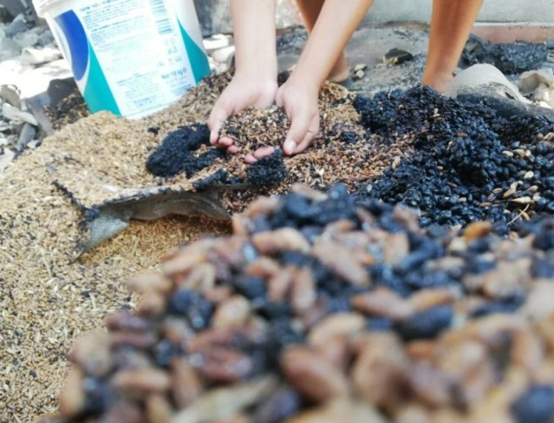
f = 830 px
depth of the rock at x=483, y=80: 1.4 m.
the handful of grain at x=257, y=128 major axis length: 0.1 m.
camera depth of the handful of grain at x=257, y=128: 1.3 m.
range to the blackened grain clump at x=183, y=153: 1.4 m.
